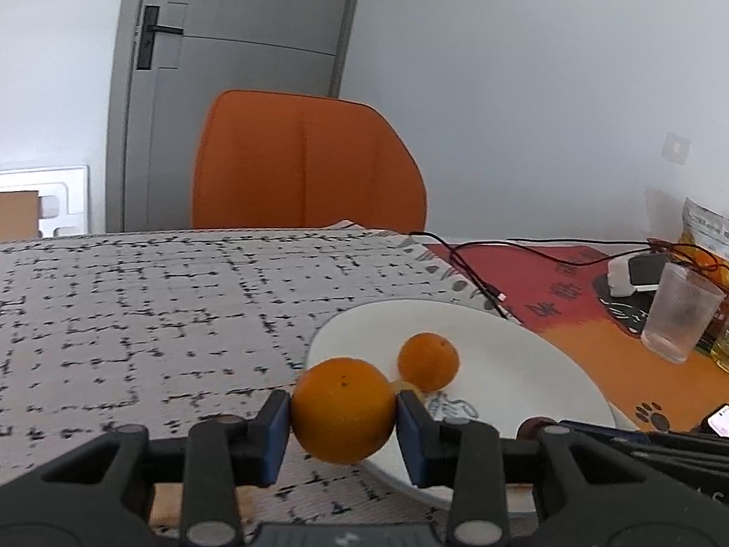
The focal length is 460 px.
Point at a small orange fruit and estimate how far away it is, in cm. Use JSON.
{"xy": [341, 398], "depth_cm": 13.2}
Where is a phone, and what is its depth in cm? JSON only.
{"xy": [725, 420], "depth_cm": 31.5}
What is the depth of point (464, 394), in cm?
31.2
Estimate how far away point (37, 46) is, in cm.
111.0
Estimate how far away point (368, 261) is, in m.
0.495
